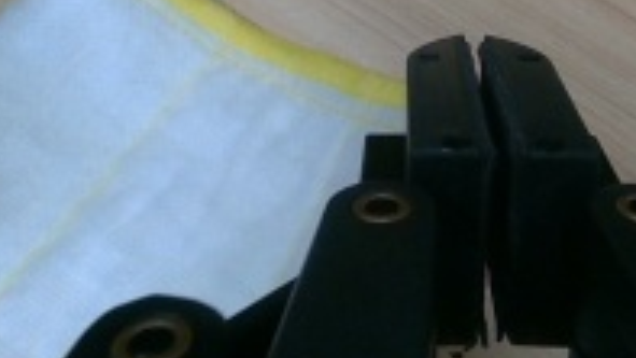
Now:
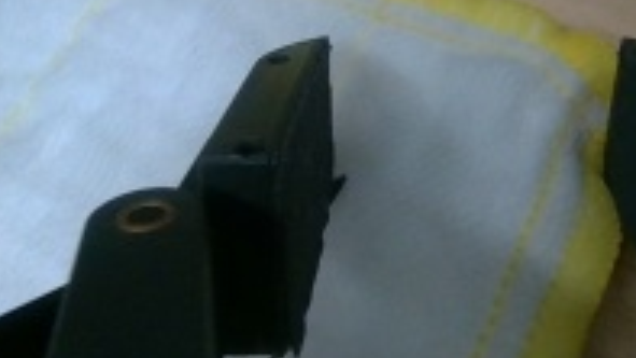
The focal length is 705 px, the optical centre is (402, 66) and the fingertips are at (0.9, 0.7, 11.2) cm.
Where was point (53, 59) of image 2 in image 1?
[133, 141]
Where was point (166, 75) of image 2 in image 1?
[214, 167]
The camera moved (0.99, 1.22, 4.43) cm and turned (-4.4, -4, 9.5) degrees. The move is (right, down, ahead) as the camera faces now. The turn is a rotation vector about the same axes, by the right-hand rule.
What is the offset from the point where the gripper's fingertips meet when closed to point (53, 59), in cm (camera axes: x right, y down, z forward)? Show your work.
Match in image 1: (133, 141)
Lens distortion: small
Without the rotation = (133, 141) rotated by (4.4, 4, -9.5) degrees = (201, 124)
Disparity in x = 201 - 53 = 148 px
Pixels from centre = 201 - 402 = -201 px
Depth = (focal length * move right - pixels from centre * move ahead) / disparity = (705 * 0.99 - (-201) * 4.43) / 148 = (697.95 - (-890.43)) / 148 = 1588.38 / 148 = 10.7 cm
Right of the camera = (x - centre x) * depth / focal length = (53 - 402) * 10.7 / 705 = -5.3 cm
Down from the camera = (y - centre y) * depth / focal length = (59 - 66) * 10.7 / 705 = -0.1 cm
Offset = (right, down, depth) - fingertips = (-5.3, -0.1, 10.7) - (0.9, 0.7, 11.2) = (-6.2, -0.8, -0.5) cm
Would closing now pinch that exact spot? no
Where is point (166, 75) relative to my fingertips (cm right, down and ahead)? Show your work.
Match in image 1: (214, 167)
Lens distortion: small
Without the rotation = (214, 167) rotated by (4.4, 4, -9.5) degrees = (281, 136)
Disparity in x = 281 - 166 = 115 px
Pixels from centre = 281 - 402 = -121 px
Depth = (focal length * move right - pixels from centre * move ahead) / disparity = (705 * 0.99 - (-121) * 4.43) / 115 = (697.95 - (-536.03)) / 115 = 1233.98 / 115 = 10.7 cm
Right of the camera = (x - centre x) * depth / focal length = (166 - 402) * 10.7 / 705 = -3.6 cm
Down from the camera = (y - centre y) * depth / focal length = (75 - 66) * 10.7 / 705 = 0.1 cm
Offset = (right, down, depth) - fingertips = (-3.6, 0.1, 10.7) - (0.9, 0.7, 11.2) = (-4.5, -0.6, -0.5) cm
Would closing now pinch that exact spot? maybe
